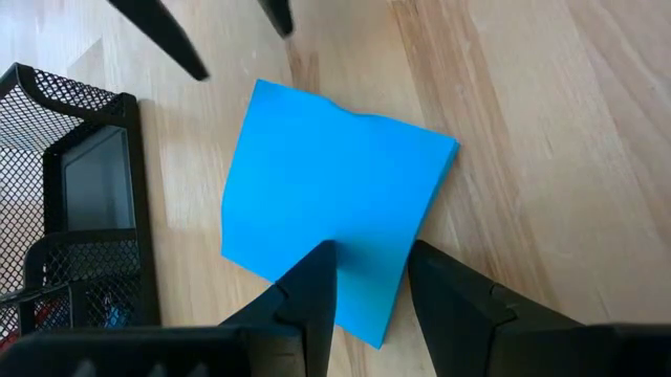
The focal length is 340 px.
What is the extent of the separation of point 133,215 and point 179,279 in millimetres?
44

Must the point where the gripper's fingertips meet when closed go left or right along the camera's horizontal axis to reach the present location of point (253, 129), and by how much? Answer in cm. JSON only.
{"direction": "left", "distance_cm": 4.1}

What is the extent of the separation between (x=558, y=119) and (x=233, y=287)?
0.437 ft

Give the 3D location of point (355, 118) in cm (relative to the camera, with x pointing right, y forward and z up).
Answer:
(0.6, 10.6, 2.3)

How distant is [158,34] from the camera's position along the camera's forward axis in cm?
9.2

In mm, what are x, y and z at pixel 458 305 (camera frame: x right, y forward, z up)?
(25, 70, -23)

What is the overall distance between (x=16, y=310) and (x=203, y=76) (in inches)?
6.17

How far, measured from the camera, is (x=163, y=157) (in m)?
0.178

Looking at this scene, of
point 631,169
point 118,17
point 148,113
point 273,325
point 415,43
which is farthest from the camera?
point 118,17

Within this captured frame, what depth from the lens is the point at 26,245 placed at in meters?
0.217

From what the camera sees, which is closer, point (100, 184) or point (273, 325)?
point (273, 325)

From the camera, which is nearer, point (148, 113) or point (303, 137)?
point (303, 137)

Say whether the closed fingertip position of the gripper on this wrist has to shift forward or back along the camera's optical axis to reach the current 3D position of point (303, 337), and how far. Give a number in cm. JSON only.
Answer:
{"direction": "back", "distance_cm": 5.1}

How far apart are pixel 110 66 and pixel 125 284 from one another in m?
0.137

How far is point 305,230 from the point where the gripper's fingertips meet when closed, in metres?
0.022

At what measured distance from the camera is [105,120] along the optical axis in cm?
17.5

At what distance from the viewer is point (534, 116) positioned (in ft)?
0.306

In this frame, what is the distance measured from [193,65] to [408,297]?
0.097 m

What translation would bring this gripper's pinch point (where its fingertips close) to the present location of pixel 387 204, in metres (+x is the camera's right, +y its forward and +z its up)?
(0.004, -0.009, 0.015)

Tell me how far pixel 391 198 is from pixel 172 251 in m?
0.123

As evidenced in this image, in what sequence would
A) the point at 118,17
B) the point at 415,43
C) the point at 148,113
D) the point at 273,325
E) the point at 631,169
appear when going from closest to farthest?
the point at 273,325
the point at 631,169
the point at 415,43
the point at 148,113
the point at 118,17

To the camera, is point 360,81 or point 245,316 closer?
point 245,316

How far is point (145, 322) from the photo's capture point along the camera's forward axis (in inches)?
6.55

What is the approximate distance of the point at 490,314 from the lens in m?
0.061

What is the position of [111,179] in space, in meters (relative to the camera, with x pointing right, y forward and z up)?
(-0.134, 0.199, 0.008)

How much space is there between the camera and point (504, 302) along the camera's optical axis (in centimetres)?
6.5

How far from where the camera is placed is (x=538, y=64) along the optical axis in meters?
0.093
